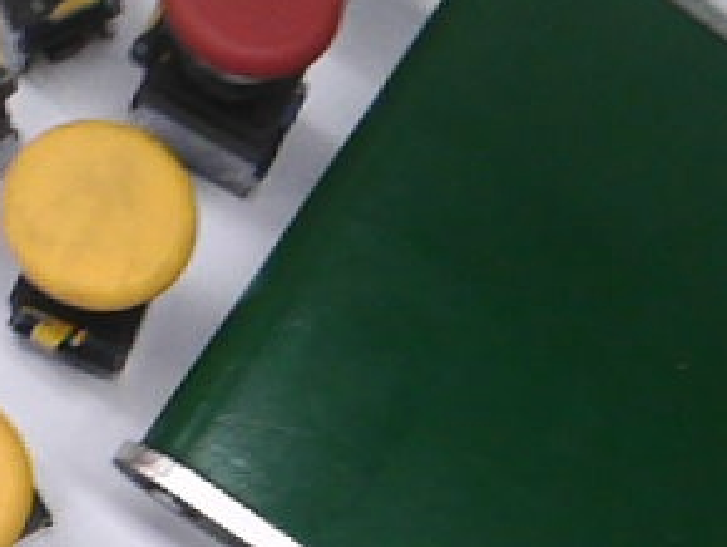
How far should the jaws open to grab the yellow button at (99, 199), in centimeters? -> 3.6 centimeters
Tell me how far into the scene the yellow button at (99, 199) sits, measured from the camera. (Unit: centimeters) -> 23.7 centimeters
